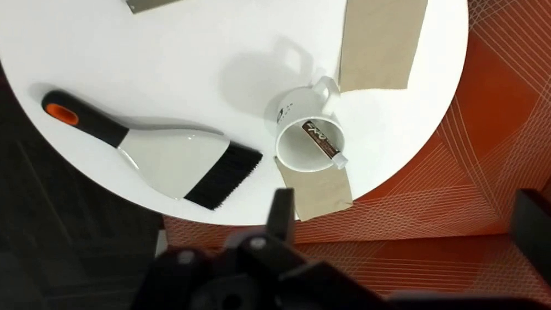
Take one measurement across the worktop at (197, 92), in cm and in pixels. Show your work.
Actual span ≈ 60.5 cm
Endpoints: (13, 92), (454, 92)
Span in pixels = 454 - 13 = 441 px
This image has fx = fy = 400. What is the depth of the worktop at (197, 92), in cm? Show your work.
Distance from the camera = focal length * actual span / span in pixels = 400 * 60.5 / 441 = 54.9 cm
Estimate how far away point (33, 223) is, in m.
1.410
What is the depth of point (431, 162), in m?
1.145
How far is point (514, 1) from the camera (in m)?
0.861
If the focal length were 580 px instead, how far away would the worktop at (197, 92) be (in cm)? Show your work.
Distance from the camera = focal length * actual span / span in pixels = 580 * 60.5 / 441 = 79.6 cm
